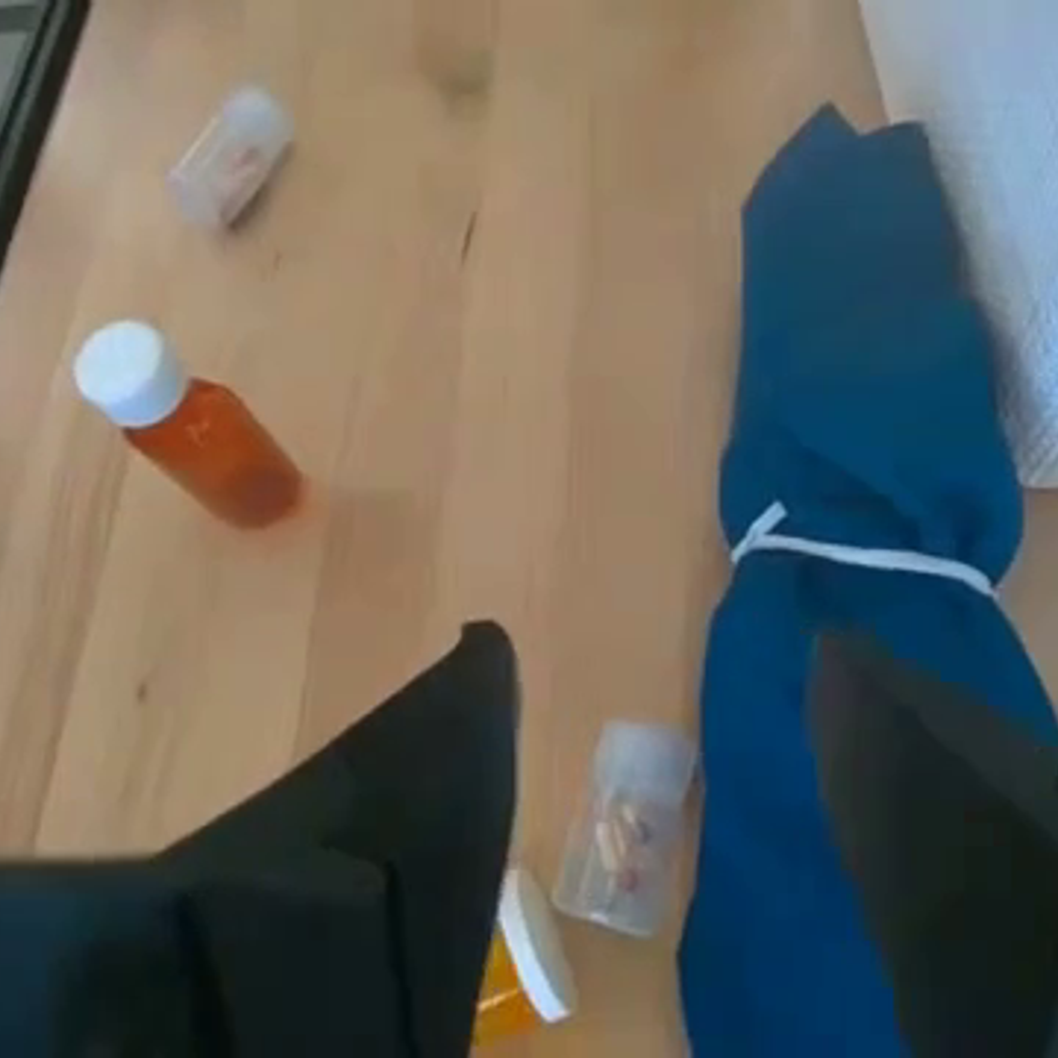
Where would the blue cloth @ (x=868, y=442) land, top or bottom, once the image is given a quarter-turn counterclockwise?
top
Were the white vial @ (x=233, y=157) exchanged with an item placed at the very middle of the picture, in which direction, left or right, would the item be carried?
left
